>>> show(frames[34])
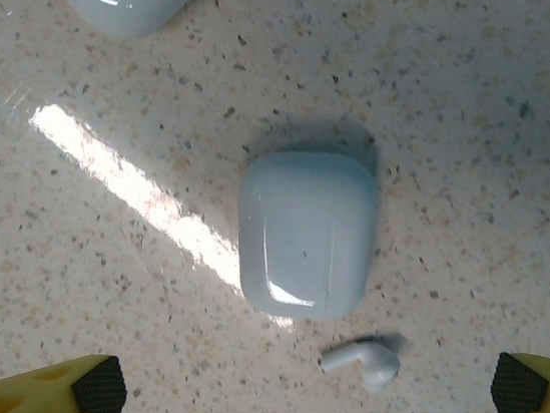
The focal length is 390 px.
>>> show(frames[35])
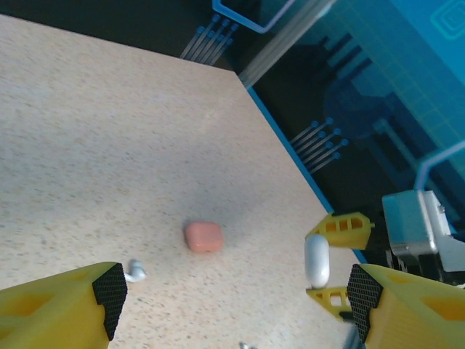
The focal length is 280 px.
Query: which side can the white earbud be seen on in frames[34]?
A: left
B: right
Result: B
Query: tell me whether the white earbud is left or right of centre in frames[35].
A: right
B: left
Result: B
